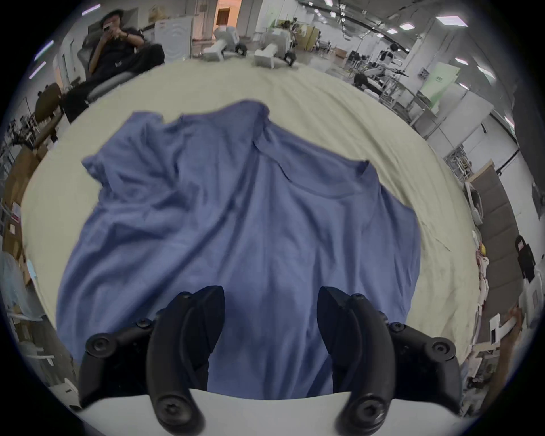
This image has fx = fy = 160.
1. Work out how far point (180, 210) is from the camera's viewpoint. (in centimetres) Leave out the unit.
13.7
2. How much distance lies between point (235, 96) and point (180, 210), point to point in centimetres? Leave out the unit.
26.6
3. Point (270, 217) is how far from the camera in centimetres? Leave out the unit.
15.8
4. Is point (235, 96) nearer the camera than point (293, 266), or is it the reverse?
point (293, 266)
